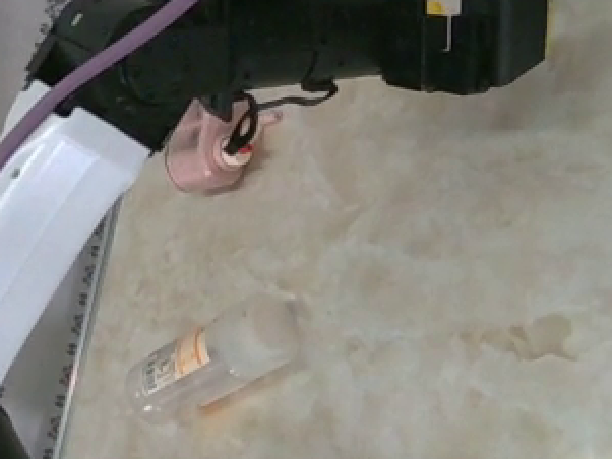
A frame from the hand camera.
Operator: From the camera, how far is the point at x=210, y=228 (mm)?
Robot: 745 mm
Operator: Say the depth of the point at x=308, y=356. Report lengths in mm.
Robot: 616 mm
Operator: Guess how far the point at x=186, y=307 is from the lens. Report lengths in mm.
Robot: 741 mm
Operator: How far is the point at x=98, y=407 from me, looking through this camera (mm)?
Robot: 798 mm
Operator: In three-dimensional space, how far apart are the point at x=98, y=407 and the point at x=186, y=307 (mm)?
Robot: 154 mm
